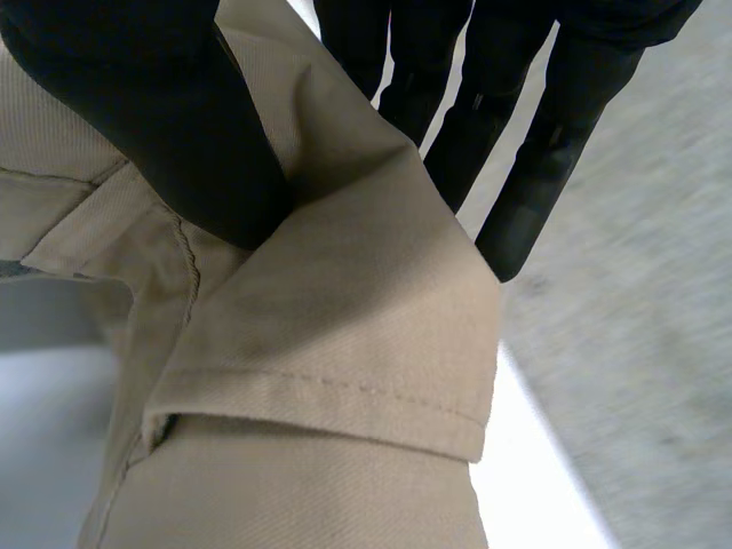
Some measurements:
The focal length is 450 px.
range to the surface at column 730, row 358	46.9 centimeters
